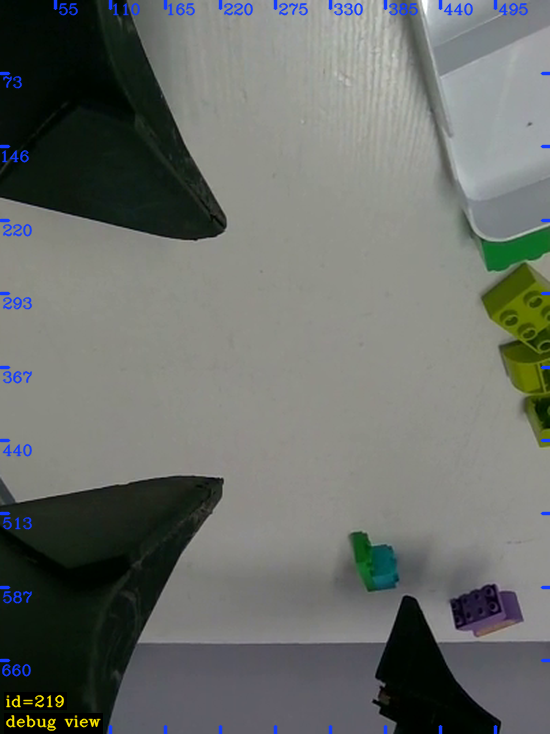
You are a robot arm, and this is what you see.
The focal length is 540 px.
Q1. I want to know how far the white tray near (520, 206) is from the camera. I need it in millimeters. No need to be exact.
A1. Around 257 millimetres.

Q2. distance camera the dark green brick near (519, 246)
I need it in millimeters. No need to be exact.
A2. Around 259 millimetres.

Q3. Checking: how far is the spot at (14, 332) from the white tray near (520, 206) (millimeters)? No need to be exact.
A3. Around 301 millimetres.

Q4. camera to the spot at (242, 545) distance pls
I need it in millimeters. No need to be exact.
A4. Around 527 millimetres.

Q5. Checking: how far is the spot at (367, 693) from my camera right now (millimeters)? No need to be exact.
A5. Around 723 millimetres.

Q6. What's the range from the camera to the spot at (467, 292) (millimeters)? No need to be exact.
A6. Around 315 millimetres.

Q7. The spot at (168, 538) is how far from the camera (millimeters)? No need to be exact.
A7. Around 100 millimetres.

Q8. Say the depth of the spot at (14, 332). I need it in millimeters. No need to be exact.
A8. Around 340 millimetres.

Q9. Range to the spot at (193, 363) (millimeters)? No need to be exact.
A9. Around 357 millimetres.

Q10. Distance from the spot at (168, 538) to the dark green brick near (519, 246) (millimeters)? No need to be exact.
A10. Around 230 millimetres.

